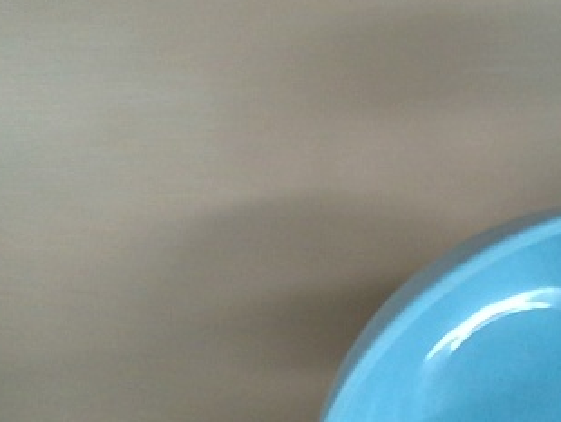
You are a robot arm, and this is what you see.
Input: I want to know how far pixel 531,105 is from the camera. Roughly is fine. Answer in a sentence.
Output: Along the camera's viewing axis, pixel 531,105 is 24 cm out.
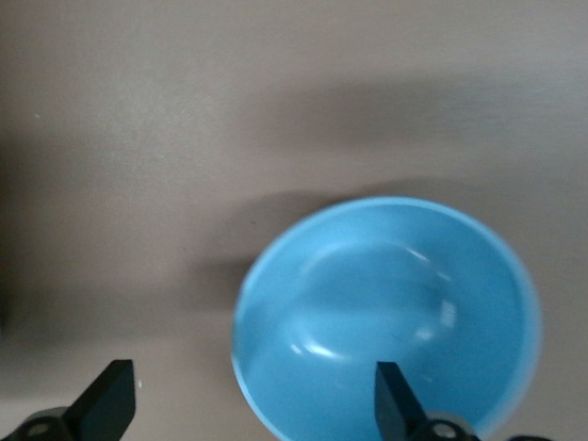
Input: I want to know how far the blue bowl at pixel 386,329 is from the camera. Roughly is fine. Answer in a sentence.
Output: Along the camera's viewing axis, the blue bowl at pixel 386,329 is 22 cm out.
